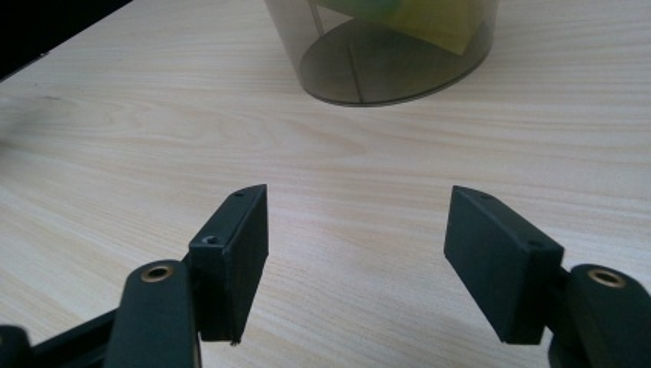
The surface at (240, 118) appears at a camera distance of 0.24 m.
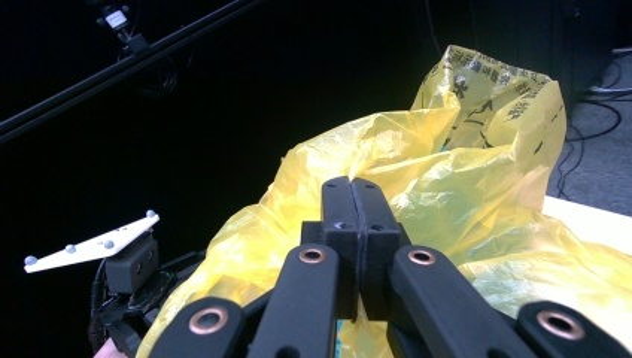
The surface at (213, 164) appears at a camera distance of 1.04 m.
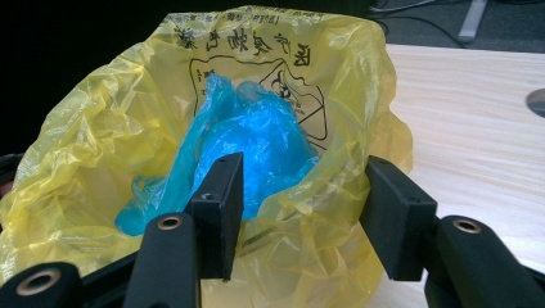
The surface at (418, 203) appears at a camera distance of 0.07 m.
